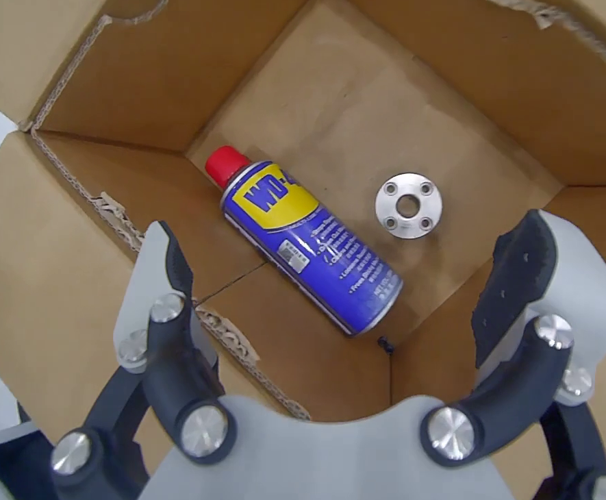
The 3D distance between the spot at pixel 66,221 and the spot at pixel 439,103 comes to 29.1 cm.
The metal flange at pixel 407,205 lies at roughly 28.0 cm from the camera.
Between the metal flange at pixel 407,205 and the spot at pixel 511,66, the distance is 13.7 cm.
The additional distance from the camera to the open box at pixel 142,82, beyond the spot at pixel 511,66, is 7.1 cm.
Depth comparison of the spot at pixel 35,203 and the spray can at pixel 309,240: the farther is the spray can at pixel 309,240.
